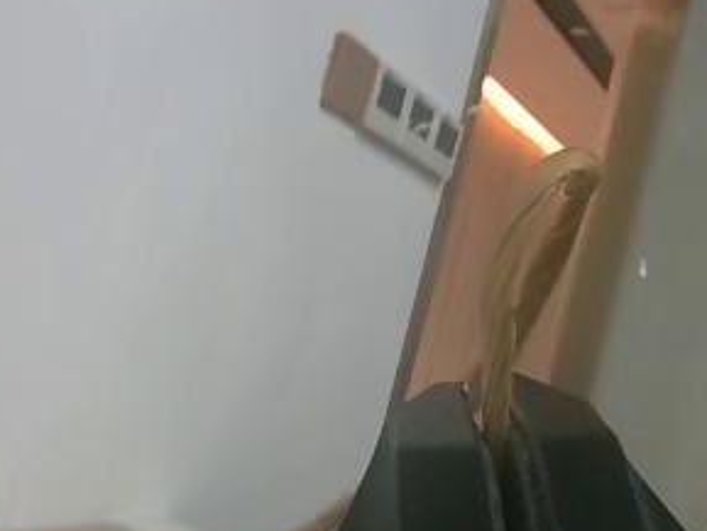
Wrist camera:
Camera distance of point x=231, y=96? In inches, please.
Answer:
37.4 in
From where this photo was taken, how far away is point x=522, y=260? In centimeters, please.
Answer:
8.5 cm
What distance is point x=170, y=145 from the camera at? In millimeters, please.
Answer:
894 mm
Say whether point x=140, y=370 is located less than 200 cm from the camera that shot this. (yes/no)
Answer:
yes
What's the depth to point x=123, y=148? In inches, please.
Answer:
33.6 in
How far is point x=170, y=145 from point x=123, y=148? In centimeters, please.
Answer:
5.3 cm
